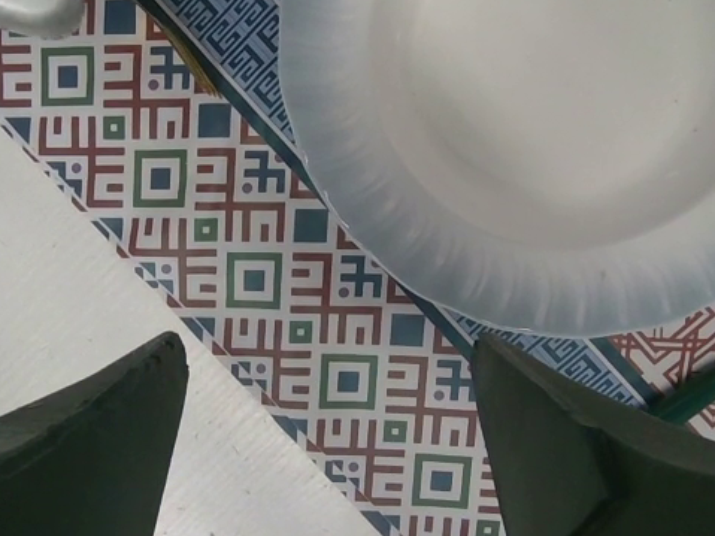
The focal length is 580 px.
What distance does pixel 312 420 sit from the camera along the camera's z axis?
0.262m

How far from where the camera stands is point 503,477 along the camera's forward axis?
12.6cm

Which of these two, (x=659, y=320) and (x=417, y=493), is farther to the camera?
(x=417, y=493)

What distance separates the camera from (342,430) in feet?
0.862

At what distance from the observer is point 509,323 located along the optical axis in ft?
0.701

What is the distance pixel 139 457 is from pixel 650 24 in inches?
9.24

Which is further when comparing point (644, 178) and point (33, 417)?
point (644, 178)

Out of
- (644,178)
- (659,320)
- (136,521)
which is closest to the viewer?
(136,521)

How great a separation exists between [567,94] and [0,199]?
0.253m

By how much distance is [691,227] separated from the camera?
21.9 cm

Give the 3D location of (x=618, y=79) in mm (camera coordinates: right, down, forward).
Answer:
(102, -74, 232)

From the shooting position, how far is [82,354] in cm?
26.8

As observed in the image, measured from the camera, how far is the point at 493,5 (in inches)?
9.06

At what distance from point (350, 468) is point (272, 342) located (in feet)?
0.223

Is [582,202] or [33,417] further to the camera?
[582,202]

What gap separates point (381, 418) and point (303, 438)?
0.037 metres

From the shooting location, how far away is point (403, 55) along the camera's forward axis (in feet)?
0.728

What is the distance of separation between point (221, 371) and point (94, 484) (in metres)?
0.173

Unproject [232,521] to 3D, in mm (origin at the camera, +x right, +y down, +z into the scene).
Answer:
(-60, 121, 272)

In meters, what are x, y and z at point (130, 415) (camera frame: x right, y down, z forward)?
(-0.043, 0.028, 0.108)

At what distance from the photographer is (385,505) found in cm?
26.6

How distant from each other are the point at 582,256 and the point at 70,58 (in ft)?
0.757

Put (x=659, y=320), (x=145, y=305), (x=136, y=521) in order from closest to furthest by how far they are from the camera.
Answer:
(x=136, y=521) < (x=659, y=320) < (x=145, y=305)
